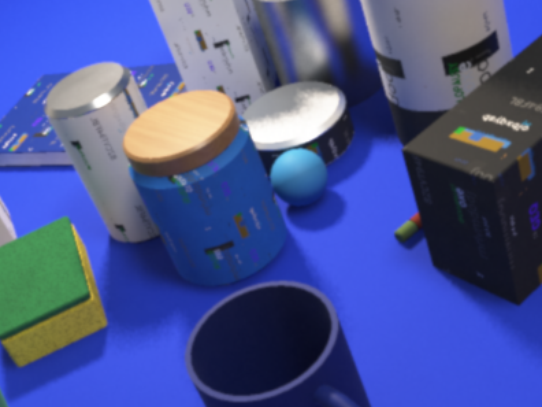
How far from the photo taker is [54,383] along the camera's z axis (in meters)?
0.579

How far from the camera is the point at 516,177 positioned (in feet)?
1.551

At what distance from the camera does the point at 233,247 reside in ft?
1.899

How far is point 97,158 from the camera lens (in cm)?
62.0

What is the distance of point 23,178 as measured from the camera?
2.639 feet

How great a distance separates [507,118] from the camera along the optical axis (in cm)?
49.8

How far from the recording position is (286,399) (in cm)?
41.1

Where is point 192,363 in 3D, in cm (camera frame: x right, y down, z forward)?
(-3.9, 7.9, 44.2)

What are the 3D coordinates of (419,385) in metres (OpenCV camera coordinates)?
(0.079, 0.097, 0.490)

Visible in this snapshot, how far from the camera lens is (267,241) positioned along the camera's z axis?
59.3cm

